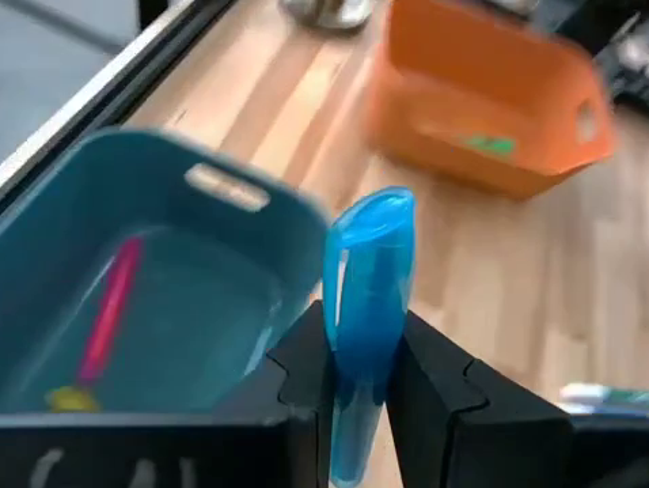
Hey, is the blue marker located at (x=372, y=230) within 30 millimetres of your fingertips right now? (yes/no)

no

